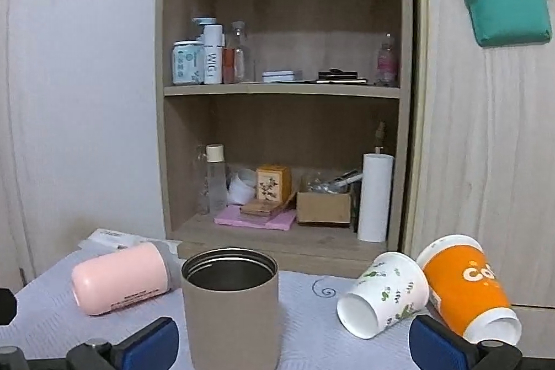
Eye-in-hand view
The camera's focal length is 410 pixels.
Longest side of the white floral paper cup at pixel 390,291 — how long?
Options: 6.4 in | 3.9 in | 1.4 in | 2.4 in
3.9 in
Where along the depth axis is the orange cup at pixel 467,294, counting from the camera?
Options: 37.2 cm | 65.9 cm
37.2 cm
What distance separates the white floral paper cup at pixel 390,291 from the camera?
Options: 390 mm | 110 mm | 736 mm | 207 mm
390 mm
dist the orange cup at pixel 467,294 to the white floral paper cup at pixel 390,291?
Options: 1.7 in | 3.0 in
3.0 in
